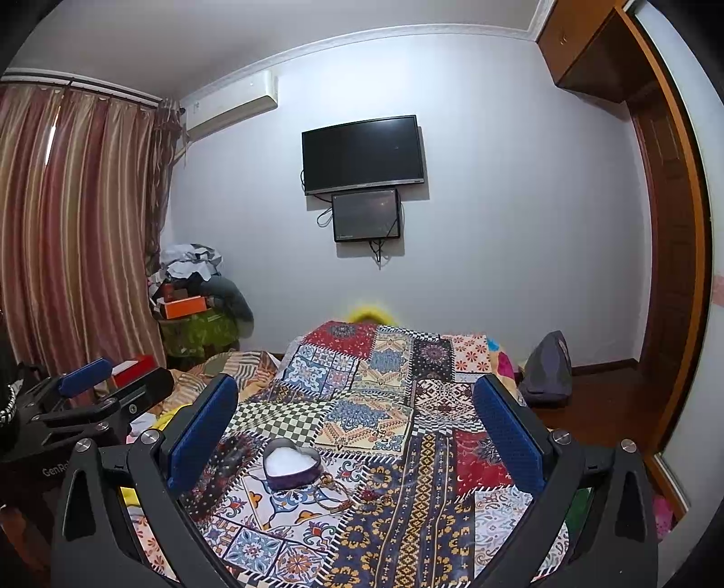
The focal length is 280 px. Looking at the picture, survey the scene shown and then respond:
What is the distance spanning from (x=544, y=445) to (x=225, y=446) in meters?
0.594

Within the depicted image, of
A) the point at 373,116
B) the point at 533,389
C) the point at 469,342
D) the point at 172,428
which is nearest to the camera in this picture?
the point at 172,428

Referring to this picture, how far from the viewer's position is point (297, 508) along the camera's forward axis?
322 millimetres

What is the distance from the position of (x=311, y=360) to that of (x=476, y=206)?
4.139 feet

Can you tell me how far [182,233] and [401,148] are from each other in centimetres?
185.3

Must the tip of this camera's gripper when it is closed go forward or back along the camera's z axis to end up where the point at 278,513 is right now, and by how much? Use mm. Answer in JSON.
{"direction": "forward", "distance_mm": 174}

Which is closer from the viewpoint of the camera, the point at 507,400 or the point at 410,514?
the point at 507,400

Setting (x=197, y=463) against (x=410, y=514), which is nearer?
(x=197, y=463)

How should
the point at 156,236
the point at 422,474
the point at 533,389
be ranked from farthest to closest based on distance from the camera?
the point at 156,236 → the point at 533,389 → the point at 422,474

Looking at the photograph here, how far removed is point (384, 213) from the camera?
1.532m

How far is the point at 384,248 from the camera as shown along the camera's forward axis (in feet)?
5.409

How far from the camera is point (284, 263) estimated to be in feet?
6.009

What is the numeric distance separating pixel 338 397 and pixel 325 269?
1.152m

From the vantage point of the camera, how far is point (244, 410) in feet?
1.988

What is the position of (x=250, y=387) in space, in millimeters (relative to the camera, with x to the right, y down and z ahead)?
(-338, 290, 845)

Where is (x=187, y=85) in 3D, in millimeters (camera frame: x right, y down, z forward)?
(-1433, -1856, 1560)

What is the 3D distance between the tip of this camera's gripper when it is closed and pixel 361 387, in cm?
70.5

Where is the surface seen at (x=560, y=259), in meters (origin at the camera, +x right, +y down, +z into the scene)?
(1.280, -0.245, 1.364)

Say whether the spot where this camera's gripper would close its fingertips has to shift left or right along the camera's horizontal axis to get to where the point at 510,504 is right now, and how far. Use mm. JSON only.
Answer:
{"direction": "right", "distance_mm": 201}

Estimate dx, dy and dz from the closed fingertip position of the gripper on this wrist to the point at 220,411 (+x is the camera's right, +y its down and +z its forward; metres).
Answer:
(-0.050, 0.005, -0.040)

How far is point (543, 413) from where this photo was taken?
120.2 centimetres

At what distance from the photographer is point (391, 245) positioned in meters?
1.635

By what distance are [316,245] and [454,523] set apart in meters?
1.667

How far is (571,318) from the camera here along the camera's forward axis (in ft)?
4.618

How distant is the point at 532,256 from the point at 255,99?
83.24 inches

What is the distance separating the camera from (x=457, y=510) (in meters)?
0.276

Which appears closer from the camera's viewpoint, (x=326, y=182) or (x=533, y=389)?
(x=533, y=389)
